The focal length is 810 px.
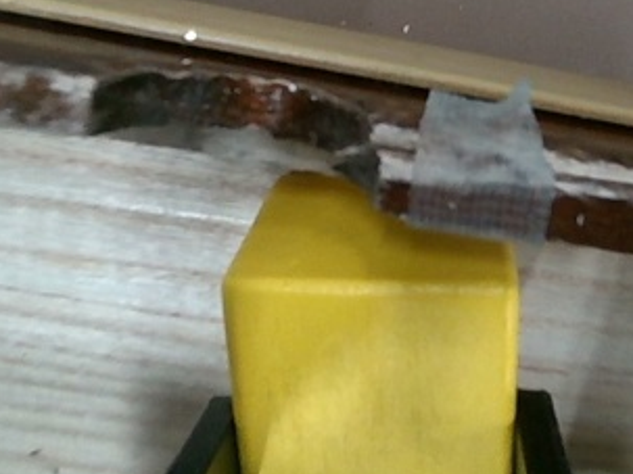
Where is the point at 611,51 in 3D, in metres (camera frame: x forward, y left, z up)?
(0.282, -0.108, 0.068)

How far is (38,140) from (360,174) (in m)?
0.093

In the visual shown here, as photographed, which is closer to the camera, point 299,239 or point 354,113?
point 354,113

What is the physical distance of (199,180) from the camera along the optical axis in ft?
0.610

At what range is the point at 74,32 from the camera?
133mm

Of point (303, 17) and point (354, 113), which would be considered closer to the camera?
point (354, 113)

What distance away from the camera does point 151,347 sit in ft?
0.676

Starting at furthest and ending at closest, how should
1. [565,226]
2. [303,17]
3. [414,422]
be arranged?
[303,17] > [414,422] > [565,226]

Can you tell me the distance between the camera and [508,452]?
0.463 feet

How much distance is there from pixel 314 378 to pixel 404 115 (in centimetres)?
4.7

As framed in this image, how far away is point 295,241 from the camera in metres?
0.144

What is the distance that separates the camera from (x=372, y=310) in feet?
0.435

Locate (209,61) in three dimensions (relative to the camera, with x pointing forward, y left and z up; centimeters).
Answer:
(13.0, 1.7, 2.8)

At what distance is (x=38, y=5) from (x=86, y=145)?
0.053 meters

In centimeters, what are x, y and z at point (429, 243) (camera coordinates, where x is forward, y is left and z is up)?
(13.9, -2.0, -0.1)

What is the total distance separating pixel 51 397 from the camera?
214 millimetres

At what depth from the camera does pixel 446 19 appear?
0.282 metres

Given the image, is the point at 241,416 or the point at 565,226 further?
the point at 241,416

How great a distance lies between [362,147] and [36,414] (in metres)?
0.135

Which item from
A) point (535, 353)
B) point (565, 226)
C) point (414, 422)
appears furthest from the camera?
point (535, 353)

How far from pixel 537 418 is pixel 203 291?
3.41 inches

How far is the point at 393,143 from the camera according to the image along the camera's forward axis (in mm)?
117

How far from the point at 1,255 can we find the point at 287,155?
0.091 metres
